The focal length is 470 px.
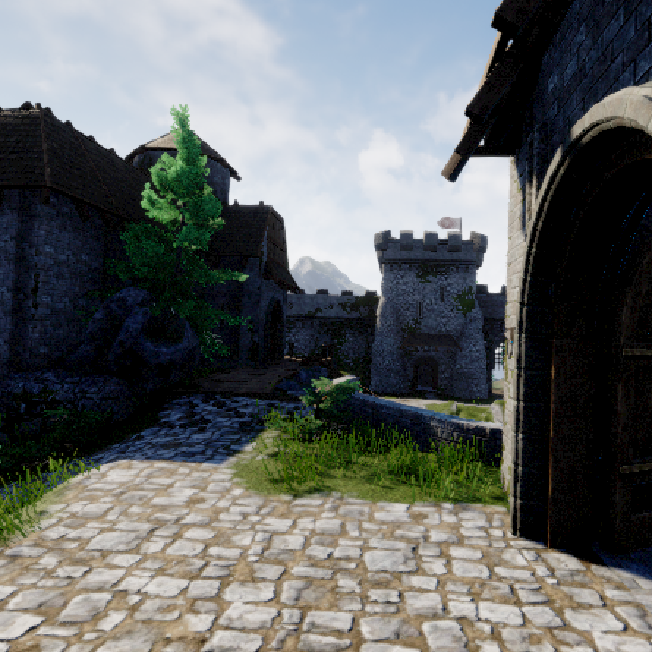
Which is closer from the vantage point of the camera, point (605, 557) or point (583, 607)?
point (583, 607)

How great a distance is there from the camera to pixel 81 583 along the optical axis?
165 inches

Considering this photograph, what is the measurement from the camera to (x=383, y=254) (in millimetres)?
49468

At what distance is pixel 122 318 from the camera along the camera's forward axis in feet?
46.7

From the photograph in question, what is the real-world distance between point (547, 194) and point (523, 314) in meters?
1.37

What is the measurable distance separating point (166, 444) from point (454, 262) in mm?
43472

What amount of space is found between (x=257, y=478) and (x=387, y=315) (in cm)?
4317

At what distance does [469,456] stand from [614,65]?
6055mm

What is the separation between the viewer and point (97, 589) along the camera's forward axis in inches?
162

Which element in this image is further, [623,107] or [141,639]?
[141,639]

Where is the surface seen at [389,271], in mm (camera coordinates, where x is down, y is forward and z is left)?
(-5882, 49932, -6944)

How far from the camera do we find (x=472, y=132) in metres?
5.25

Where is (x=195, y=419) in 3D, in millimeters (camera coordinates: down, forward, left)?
(2136, 11061, 2941)

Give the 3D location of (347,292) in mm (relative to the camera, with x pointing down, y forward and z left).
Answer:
(-4207, 57513, -2909)

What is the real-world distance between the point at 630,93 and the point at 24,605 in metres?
5.70

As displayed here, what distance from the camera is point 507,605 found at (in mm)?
3812

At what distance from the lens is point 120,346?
1322cm

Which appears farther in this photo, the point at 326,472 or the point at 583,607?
the point at 326,472

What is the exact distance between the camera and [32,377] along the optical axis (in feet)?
45.8

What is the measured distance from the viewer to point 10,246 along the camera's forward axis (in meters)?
14.1

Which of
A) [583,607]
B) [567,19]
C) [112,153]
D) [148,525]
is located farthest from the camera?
[112,153]

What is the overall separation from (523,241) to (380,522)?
12.7ft

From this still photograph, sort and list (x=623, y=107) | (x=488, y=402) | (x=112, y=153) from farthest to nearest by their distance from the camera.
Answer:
(x=488, y=402), (x=112, y=153), (x=623, y=107)
